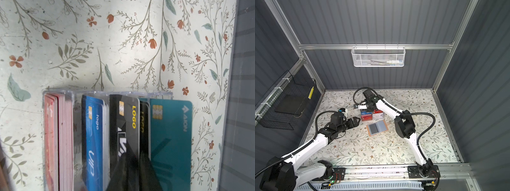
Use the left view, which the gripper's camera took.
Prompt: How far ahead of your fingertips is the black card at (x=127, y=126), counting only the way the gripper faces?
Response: 1.2 cm

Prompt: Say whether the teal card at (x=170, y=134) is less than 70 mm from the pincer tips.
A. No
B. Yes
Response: B

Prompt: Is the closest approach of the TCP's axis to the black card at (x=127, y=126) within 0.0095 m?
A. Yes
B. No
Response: B

